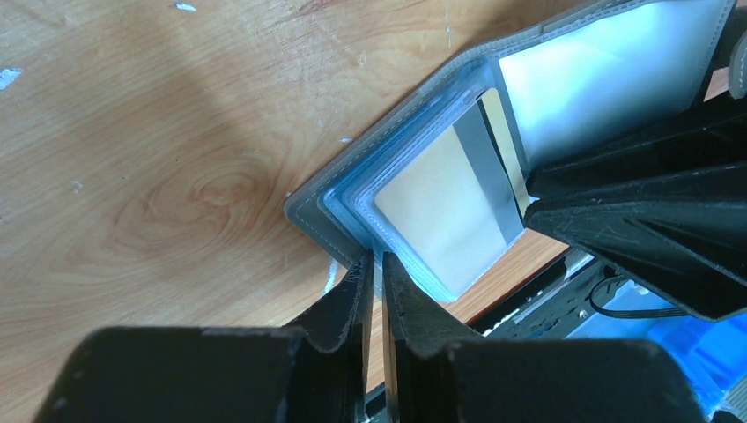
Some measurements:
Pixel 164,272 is 0 centimetres above the table.
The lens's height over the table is 10 centimetres.
